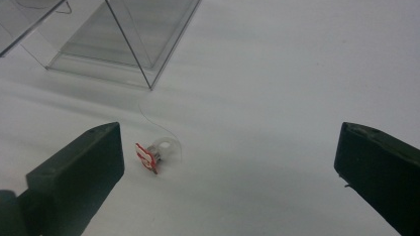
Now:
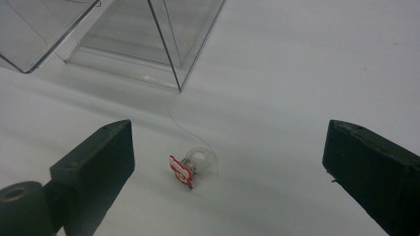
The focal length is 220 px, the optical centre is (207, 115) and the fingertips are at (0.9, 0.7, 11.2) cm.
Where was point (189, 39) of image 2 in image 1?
[159, 44]
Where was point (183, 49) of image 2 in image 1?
[152, 53]
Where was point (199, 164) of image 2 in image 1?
[164, 152]
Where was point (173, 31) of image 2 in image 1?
[140, 37]
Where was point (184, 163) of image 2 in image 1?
[149, 150]
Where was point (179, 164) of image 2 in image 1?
[143, 150]
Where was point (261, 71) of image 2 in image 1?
[227, 69]
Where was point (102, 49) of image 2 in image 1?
[81, 56]
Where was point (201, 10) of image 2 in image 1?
[171, 19]
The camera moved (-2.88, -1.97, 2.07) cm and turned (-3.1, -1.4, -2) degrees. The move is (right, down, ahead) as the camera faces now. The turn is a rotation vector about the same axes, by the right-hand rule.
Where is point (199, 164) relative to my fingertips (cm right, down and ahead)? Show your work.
Same point in image 1: (164, 152)
Lens distortion: small
With the camera's turn undone = (164, 152) rotated by (3.1, 1.4, 2) degrees = (169, 138)
Shift in x = 169 - 199 = -30 px
Pixels from centre = 169 - 207 = -38 px
Depth = (focal length * move right - pixels from centre * move ahead) / shift = (220 * (-2.88) - (-38) * 2.07) / (-30) = (-633.6 - (-78.66)) / (-30) = -554.94 / (-30) = 18.5 cm
Right of the camera = (x - centre x) * depth / focal length = (199 - 207) * 18.5 / 220 = -0.7 cm
Down from the camera = (y - centre y) * depth / focal length = (164 - 115) * 18.5 / 220 = 4.1 cm
From the fingertips = (right, down, depth) - fingertips = (-0.7, 4.1, 18.5) - (0.9, 0.7, 11.2) = (-1.6, 3.4, 7.3) cm
Between the fingers? no
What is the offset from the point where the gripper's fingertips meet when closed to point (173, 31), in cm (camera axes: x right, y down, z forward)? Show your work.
Same point in image 1: (140, 37)
Lens distortion: small
With the camera's turn undone = (140, 37) rotated by (3.1, 1.4, 2) degrees = (147, 22)
Shift in x = 147 - 173 = -26 px
Pixels from centre = 147 - 207 = -60 px
Depth = (focal length * move right - pixels from centre * move ahead) / shift = (220 * (-2.88) - (-60) * 2.07) / (-26) = (-633.6 - (-124.2)) / (-26) = -509.4 / (-26) = 19.6 cm
Right of the camera = (x - centre x) * depth / focal length = (173 - 207) * 19.6 / 220 = -3.0 cm
Down from the camera = (y - centre y) * depth / focal length = (31 - 115) * 19.6 / 220 = -7.5 cm
From the fingertips = (right, down, depth) - fingertips = (-3.0, -7.5, 19.6) - (0.9, 0.7, 11.2) = (-3.9, -8.2, 8.4) cm
Between the fingers? no
